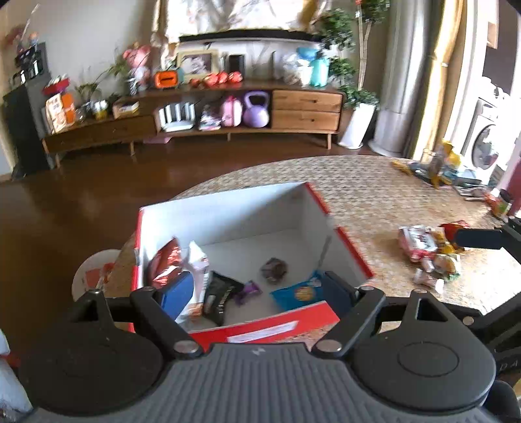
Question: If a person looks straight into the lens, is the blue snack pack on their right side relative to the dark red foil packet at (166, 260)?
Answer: no

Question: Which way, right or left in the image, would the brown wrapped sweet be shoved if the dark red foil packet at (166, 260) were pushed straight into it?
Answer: right

